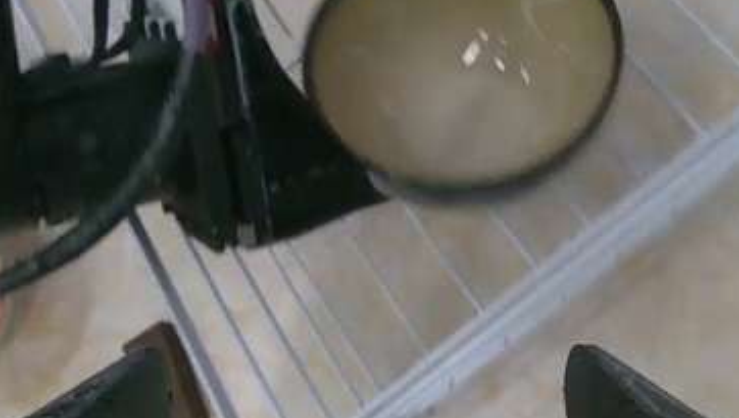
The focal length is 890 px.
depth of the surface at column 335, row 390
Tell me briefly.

43.4 cm from the camera.

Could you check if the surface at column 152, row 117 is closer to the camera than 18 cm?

no

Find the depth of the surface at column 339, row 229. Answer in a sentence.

I'd say 46.0 cm.

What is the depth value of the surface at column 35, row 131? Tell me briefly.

About 29.9 cm.

